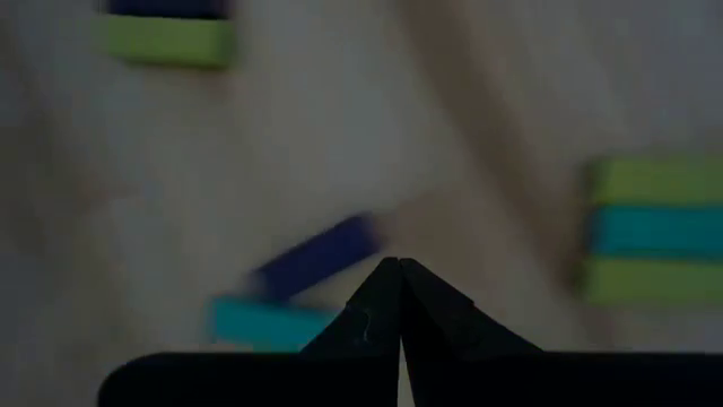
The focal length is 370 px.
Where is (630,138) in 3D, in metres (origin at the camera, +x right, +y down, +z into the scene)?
(0.140, -0.036, 0.191)

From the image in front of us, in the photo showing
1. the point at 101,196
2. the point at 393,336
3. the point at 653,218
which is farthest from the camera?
the point at 101,196

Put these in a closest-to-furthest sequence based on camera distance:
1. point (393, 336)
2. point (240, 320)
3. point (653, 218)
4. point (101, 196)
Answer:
point (393, 336), point (653, 218), point (240, 320), point (101, 196)

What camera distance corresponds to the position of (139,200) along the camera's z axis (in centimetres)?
23.8

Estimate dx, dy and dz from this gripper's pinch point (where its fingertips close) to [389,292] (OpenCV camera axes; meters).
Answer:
(-0.005, 0.000, -0.032)

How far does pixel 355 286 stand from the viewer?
8.61 inches

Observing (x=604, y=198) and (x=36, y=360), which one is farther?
(x=36, y=360)

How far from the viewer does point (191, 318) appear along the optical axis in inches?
9.33

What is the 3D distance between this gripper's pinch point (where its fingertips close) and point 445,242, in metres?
0.106

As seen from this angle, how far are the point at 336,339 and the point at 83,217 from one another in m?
0.264

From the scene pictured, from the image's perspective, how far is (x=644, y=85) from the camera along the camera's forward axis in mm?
189

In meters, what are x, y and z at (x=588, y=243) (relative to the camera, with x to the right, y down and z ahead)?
(0.120, 0.020, 0.197)

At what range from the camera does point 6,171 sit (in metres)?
0.253

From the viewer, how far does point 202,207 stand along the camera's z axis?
231 mm

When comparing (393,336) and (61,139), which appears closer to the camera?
(393,336)

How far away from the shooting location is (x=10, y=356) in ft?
0.857

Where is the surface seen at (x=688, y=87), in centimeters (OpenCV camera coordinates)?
(16.5, -6.0, 18.5)

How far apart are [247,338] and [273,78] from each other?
0.508 feet

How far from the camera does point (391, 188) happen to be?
212 mm

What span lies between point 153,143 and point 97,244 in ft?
0.264

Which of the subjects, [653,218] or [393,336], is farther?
[653,218]

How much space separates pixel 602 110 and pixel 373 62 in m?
0.126

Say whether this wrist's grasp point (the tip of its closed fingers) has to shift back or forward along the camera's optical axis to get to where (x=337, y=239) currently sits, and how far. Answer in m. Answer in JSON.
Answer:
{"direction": "forward", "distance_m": 0.095}

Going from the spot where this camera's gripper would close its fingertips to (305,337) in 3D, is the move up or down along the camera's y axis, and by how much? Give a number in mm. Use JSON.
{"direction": "down", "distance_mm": 56}

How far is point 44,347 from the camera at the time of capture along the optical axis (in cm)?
25.6

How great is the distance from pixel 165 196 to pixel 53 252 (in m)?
0.096

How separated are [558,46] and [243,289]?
0.750 feet
